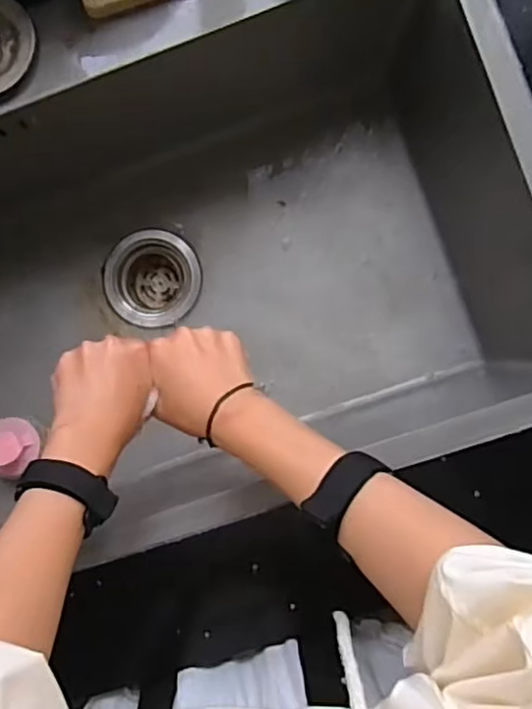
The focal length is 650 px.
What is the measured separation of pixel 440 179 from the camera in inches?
27.34

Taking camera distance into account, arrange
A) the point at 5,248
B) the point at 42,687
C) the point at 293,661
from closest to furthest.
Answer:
the point at 42,687
the point at 293,661
the point at 5,248

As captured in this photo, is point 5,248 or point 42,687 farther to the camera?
point 5,248

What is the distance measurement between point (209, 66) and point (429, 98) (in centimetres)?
22.4

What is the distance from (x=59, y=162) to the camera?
69.3 cm

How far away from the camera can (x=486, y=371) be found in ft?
2.343

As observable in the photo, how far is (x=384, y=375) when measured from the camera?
727 millimetres

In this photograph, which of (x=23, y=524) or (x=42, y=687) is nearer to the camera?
(x=42, y=687)

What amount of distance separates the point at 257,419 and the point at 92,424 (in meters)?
0.114

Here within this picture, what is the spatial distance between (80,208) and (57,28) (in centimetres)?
22.8

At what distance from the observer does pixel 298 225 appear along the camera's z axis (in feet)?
2.394

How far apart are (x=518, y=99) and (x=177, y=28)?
10.84 inches

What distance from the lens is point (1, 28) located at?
502 mm

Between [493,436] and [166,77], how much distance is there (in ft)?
1.567

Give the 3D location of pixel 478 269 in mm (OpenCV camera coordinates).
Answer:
(209, -86, 692)

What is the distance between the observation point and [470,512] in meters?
0.533

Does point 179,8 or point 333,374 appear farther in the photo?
point 333,374

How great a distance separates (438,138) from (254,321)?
26.0 cm

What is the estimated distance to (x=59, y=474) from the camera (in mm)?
401

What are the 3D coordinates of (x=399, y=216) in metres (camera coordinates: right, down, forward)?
(0.139, -0.149, 0.729)

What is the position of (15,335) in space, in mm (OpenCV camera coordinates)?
(-297, -22, 729)

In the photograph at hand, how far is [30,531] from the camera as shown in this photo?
0.363m

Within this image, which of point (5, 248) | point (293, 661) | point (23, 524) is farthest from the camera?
point (5, 248)
